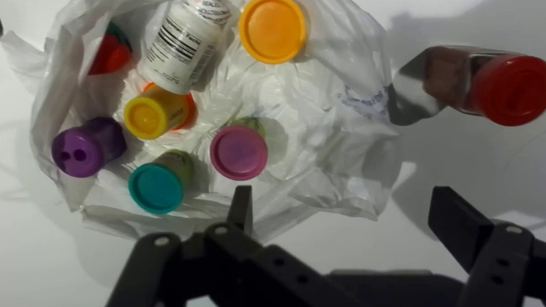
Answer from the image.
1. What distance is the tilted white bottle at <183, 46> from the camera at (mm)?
About 268 mm.
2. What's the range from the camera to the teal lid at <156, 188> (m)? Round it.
About 0.31 m.
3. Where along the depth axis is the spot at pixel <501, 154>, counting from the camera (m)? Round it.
About 0.33 m.
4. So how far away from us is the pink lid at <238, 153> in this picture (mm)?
About 294 mm.
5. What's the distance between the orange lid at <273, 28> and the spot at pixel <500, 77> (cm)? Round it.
About 16 cm.
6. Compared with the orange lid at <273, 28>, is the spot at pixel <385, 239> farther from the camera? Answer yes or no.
Yes.
